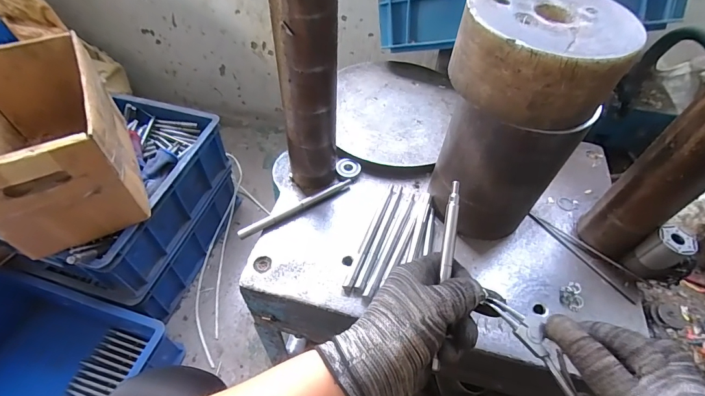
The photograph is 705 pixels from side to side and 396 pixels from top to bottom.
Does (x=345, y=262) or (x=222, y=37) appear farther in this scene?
(x=222, y=37)

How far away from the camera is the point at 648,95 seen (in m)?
0.708

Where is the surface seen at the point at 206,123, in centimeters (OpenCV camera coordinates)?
(-32.1, -16.5, 79.9)

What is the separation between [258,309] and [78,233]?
0.370 meters

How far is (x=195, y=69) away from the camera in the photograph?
115.7 cm

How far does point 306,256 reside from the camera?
1.456 ft

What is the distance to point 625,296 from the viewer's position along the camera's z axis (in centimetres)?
42.8

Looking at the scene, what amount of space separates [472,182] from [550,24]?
0.542ft

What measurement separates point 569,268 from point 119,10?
4.209 feet

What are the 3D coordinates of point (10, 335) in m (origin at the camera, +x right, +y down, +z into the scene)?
(-0.699, 0.282, 0.742)

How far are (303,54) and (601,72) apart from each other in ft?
0.835

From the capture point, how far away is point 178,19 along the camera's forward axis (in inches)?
41.59

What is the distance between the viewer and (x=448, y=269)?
12.69 inches

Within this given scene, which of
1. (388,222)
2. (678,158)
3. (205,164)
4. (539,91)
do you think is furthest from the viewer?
(205,164)

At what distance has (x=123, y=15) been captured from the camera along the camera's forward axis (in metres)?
1.062

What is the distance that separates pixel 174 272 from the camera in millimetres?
824

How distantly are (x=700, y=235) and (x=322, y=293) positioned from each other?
560 mm

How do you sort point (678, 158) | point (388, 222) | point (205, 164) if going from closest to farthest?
point (678, 158), point (388, 222), point (205, 164)

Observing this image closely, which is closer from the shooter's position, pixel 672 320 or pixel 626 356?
pixel 626 356

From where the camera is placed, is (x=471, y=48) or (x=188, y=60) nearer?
(x=471, y=48)

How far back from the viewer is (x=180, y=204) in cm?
75.4

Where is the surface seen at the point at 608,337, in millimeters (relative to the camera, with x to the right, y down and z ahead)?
(188, 102, 267)

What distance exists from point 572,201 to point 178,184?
27.24 inches
